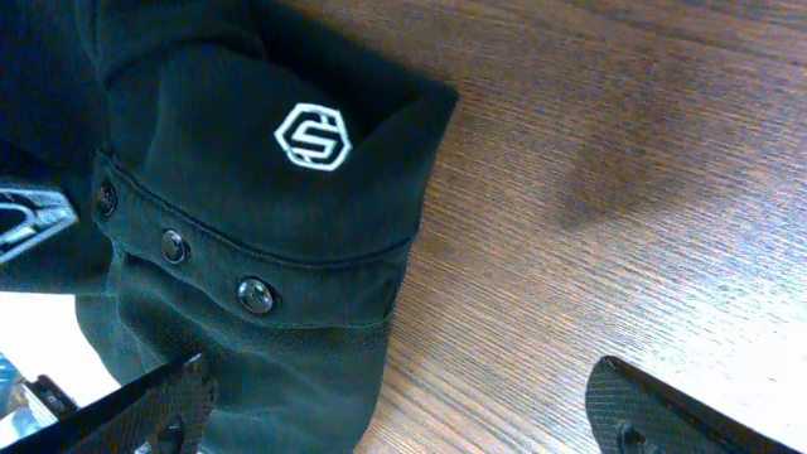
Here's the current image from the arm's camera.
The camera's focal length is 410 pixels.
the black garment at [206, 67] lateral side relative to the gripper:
Left
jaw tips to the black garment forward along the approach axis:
0.073 m
